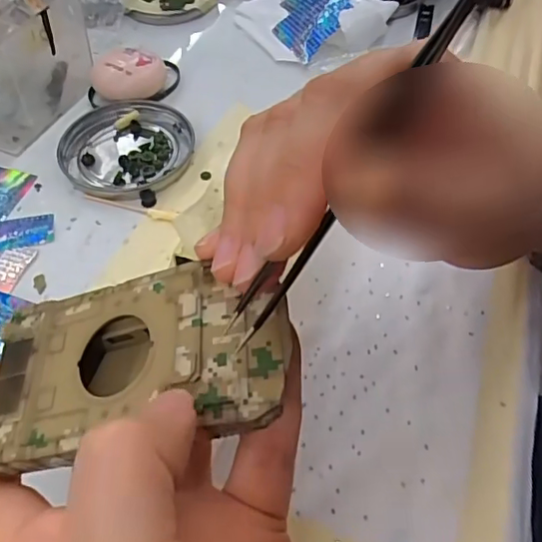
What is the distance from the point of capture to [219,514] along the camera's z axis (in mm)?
169

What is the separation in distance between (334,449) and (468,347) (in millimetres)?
76

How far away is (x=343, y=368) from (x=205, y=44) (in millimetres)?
260

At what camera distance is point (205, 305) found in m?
0.166

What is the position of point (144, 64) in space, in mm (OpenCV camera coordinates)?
(-83, -135, 347)

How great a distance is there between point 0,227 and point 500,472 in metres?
0.260

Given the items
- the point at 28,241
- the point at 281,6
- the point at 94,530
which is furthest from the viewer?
the point at 281,6

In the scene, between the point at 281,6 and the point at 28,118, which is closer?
the point at 28,118

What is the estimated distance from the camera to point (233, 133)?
1.105 ft

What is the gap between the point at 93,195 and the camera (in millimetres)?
310

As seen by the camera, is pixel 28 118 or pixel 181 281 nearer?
pixel 181 281

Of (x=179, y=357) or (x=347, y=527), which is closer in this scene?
(x=179, y=357)

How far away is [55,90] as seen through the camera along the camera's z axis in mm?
352

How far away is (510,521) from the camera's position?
0.749ft

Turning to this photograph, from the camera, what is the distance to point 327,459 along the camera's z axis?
0.773 feet

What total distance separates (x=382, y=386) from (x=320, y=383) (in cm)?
2.6

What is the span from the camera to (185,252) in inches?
9.78

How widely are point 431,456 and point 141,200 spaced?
0.607ft

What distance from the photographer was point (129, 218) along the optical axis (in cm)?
30.2

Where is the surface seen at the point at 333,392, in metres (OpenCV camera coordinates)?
(0.025, 0.049, 0.251)

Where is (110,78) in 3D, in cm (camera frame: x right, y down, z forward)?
(-10.4, -12.4, 34.4)

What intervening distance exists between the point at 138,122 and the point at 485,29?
10.36 inches

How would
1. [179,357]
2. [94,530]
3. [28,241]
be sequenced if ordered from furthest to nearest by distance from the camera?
[28,241]
[179,357]
[94,530]
